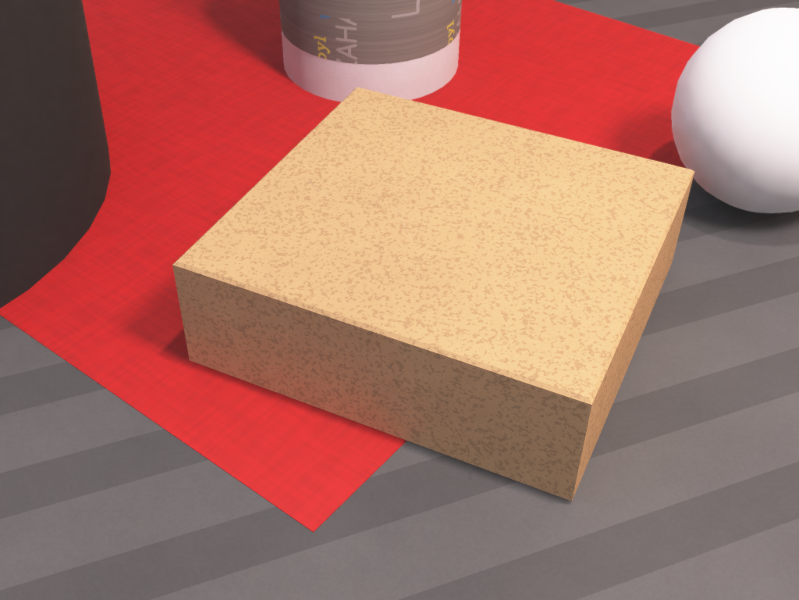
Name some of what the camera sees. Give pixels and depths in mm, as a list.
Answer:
- box (441, 282): 214 mm

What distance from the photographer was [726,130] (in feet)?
0.849

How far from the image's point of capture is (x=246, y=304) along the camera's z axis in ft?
0.708

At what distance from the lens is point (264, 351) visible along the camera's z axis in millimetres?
223

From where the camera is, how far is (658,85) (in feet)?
1.137

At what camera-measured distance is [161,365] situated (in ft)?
0.781

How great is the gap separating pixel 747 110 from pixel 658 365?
0.235ft

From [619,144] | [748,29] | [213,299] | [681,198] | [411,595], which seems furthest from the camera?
[619,144]

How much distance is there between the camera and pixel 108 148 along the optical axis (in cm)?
30.6

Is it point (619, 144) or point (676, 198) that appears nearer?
point (676, 198)

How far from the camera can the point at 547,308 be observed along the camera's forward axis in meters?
0.208

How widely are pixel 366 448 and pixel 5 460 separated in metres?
0.079

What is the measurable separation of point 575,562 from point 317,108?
18.9 cm

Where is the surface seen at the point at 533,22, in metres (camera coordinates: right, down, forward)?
(0.052, -0.109, 0.384)

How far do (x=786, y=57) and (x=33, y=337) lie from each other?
0.668 ft

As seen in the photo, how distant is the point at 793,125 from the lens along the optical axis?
251 mm

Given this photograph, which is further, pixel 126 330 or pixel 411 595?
pixel 126 330

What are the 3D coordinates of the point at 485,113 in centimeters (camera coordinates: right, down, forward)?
(2.9, -6.3, 33.0)
